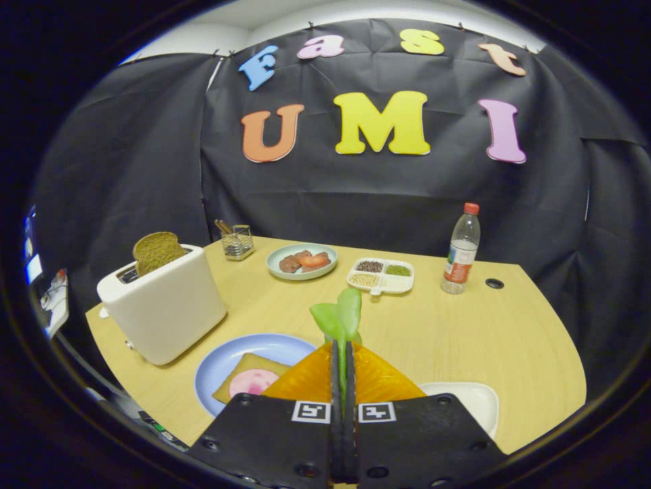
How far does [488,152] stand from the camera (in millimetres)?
548

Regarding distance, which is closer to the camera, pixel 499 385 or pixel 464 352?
pixel 499 385

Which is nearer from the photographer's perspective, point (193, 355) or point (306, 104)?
point (193, 355)

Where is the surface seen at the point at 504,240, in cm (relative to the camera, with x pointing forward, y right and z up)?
(63.7, 68.6, 2.1)

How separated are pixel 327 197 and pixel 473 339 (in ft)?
2.457

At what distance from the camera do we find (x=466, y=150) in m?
0.589

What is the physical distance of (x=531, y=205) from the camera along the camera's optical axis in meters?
0.534

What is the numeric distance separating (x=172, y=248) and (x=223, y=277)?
0.307 meters

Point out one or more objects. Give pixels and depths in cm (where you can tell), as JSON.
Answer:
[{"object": "red cap", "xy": [472, 209], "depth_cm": 37.4}, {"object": "leafy greens", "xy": [341, 318], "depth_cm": 15.6}, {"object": "white toaster", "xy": [162, 305]}, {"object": "wooden table", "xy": [468, 333], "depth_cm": 30.0}, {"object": "white tray", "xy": [472, 396]}, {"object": "blue plate", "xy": [220, 364], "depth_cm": 25.8}]

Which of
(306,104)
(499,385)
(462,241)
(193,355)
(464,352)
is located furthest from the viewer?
(306,104)

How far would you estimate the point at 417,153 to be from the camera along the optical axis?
0.674 m

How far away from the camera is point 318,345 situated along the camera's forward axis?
1.076 ft

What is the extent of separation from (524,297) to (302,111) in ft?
3.595

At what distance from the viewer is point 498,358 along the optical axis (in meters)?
0.217

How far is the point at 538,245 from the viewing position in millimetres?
559

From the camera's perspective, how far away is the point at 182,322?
0.939 ft

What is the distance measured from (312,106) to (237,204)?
63.5 centimetres

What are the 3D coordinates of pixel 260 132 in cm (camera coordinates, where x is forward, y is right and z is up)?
(86.0, -32.0, 59.2)
